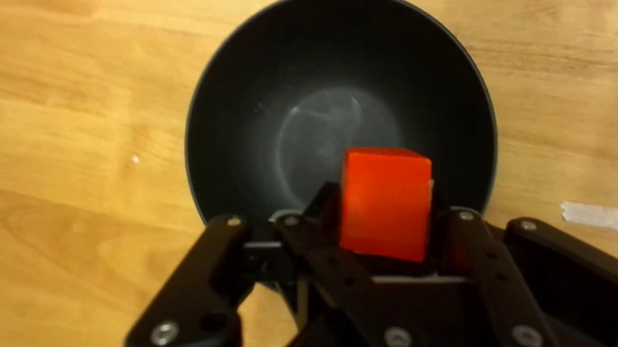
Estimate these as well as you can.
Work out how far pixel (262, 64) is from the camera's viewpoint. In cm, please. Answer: 23.0 centimetres
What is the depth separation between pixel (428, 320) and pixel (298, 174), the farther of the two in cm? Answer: 17.3 centimetres
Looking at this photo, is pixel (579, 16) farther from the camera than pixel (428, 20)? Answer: Yes
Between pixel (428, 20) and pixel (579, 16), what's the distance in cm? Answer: 12.6 centimetres
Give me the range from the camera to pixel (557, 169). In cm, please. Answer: 23.4 centimetres
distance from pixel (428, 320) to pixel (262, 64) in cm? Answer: 19.1 centimetres
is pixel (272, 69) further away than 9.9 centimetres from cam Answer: Yes
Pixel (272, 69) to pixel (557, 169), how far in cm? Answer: 20.0 centimetres
